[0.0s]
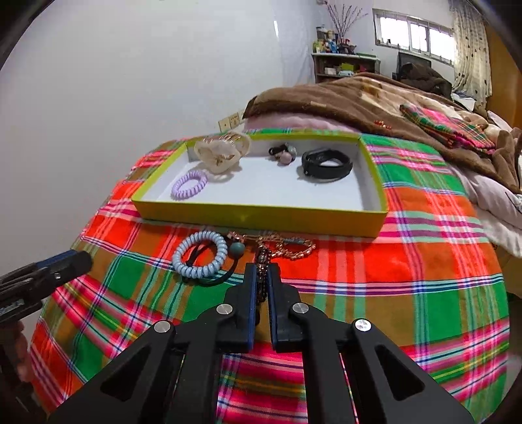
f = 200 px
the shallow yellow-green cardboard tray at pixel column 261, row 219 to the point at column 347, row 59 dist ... 2.416 metres
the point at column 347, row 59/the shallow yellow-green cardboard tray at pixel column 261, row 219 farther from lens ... The point at column 347, row 59
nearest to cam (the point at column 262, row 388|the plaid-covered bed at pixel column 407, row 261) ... The point at column 262, row 388
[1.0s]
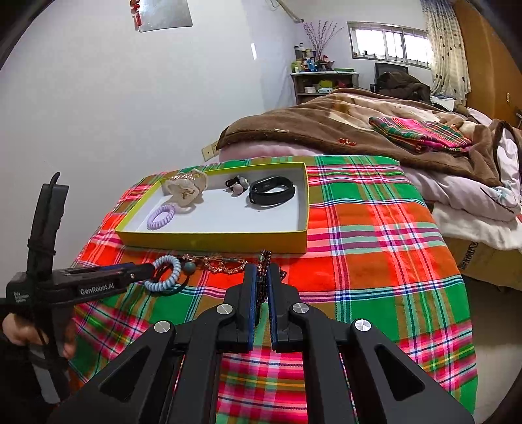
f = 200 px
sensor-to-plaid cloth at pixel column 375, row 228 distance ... 0.207 metres
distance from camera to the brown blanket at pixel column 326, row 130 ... 0.528 metres
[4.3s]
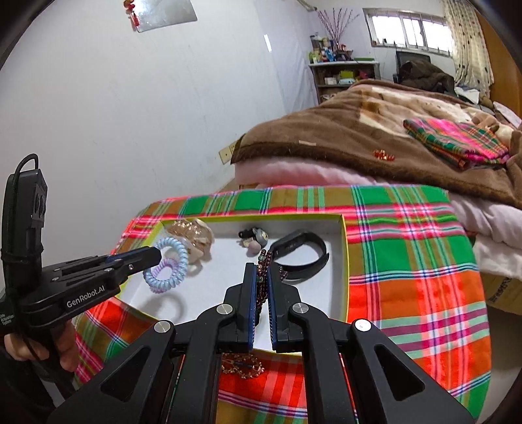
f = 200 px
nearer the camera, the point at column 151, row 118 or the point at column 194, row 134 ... The point at column 151, row 118
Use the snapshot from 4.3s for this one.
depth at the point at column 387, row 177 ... 0.327 metres
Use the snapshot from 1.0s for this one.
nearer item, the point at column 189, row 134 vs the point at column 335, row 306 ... The point at column 335, row 306
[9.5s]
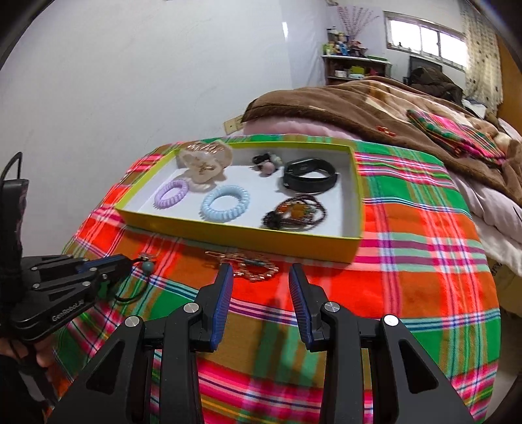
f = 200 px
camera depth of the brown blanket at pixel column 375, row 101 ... 0.514 metres
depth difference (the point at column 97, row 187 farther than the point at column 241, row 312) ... 0.554 metres
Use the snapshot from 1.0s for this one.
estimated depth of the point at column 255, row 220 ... 0.255 metres
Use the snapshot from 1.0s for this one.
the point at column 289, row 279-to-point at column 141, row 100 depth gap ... 0.579 metres
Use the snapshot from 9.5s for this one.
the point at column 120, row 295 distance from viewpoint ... 0.156 metres
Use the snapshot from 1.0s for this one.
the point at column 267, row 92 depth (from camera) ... 1.602 metres
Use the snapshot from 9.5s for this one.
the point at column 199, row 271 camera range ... 0.168 metres
